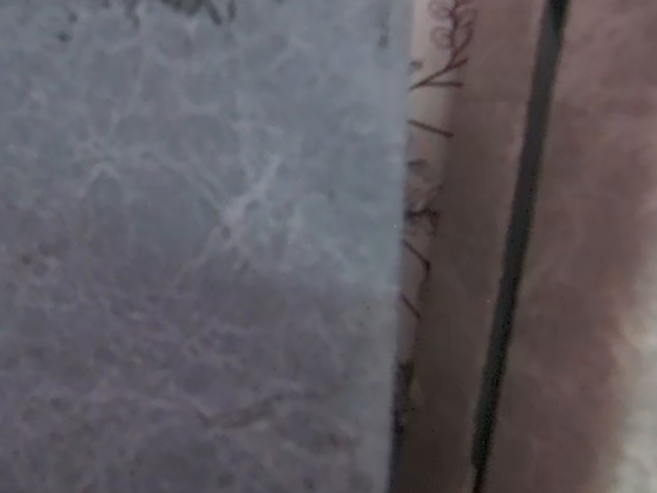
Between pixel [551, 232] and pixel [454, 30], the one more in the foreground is pixel [551, 232].
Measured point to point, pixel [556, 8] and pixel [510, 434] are 5.0 cm apart.
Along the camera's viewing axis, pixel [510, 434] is 9.1 cm out.
